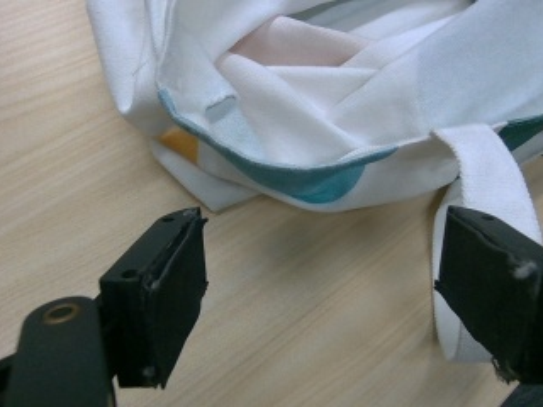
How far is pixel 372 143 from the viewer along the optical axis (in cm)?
16.6

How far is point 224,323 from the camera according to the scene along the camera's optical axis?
0.162 m

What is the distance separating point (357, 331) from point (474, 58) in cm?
14.0

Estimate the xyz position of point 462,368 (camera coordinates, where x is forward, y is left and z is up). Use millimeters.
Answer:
(159, -86, -75)

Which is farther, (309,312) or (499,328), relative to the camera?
(309,312)

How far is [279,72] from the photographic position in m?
0.172

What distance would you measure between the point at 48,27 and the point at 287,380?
0.240m

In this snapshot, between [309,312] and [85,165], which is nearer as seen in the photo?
[309,312]

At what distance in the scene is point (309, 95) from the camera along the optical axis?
173mm

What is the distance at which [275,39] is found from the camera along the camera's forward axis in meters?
0.176

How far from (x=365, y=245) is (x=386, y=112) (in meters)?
0.065

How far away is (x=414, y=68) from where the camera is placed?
16.0cm

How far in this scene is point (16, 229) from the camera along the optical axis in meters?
0.174

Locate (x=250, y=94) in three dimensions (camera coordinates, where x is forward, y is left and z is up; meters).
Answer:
(0.170, 0.009, 0.050)

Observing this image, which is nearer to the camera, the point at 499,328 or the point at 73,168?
the point at 499,328

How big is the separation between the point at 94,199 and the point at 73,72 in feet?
0.275

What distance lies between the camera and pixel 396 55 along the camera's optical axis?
0.165 meters
